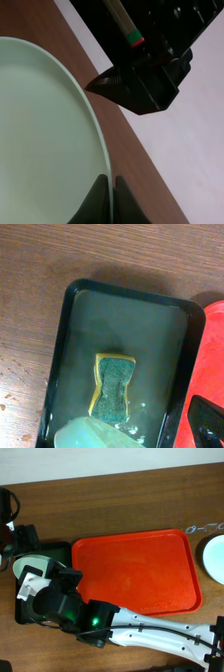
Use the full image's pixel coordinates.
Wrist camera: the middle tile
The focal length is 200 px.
How far away does the sponge near 113,389 sit from the point where this was shot, in meters?
0.285
sideways move needed to align with the sponge near 113,389, in meters?
right 0.031
Along the approach axis only, how far from the fingertips to the green tray near 68,317, in meters?
0.215
Verify: TCP axis passes within 0.02 m of the green tray near 68,317.
Nope.
